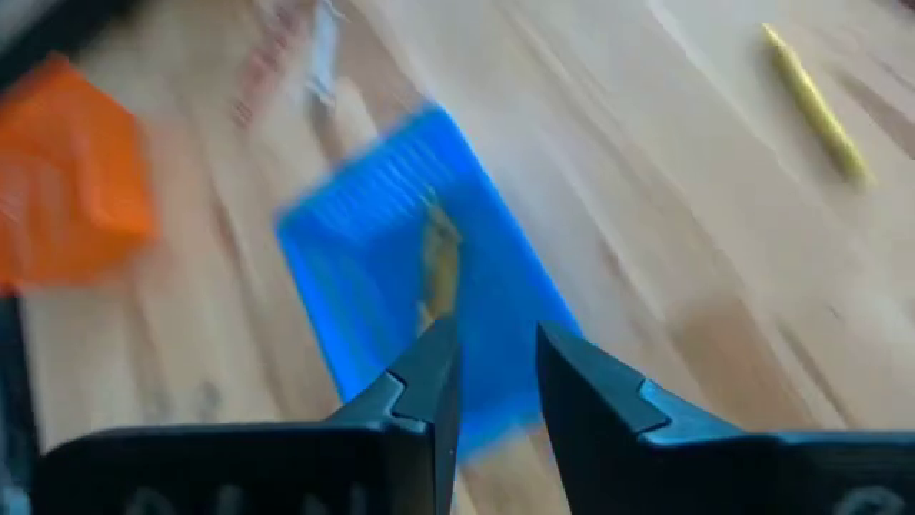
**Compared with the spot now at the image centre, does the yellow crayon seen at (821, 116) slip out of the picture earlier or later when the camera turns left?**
earlier

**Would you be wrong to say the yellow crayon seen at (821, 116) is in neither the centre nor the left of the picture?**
no

